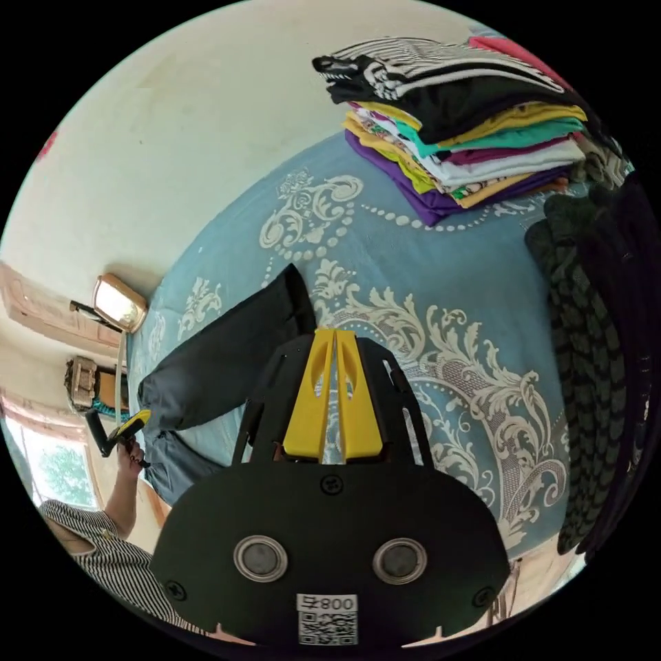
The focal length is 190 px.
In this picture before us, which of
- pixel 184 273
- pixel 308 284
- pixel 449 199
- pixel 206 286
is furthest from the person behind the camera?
pixel 184 273

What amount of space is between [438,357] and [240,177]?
561 millimetres

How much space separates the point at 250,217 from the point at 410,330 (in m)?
0.37

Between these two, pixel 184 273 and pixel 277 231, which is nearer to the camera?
pixel 277 231

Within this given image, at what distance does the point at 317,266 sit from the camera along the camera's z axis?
0.711ft

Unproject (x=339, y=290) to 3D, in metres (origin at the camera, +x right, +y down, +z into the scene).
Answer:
(0.007, -0.048, 0.195)

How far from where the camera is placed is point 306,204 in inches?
10.15

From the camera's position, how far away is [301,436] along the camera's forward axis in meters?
0.06

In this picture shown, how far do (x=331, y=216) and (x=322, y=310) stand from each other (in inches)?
5.35

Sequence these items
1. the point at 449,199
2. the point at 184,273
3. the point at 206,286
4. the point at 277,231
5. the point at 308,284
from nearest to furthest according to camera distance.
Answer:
1. the point at 449,199
2. the point at 308,284
3. the point at 277,231
4. the point at 206,286
5. the point at 184,273

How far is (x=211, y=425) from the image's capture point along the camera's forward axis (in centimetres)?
24.4

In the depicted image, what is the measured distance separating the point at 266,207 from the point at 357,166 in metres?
0.18

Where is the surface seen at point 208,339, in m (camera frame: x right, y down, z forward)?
(-0.208, 0.004, 0.284)

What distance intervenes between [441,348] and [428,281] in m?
0.06

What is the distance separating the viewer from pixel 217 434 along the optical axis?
0.23 meters

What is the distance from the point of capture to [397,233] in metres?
0.18

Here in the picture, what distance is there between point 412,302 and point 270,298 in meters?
0.17

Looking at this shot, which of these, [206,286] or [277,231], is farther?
[206,286]

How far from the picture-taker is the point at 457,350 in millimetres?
134

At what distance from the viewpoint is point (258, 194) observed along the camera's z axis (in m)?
0.34

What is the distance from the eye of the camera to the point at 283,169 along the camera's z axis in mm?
330

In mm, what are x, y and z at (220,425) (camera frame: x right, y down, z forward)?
(-161, 126, 233)

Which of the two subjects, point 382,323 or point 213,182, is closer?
point 382,323
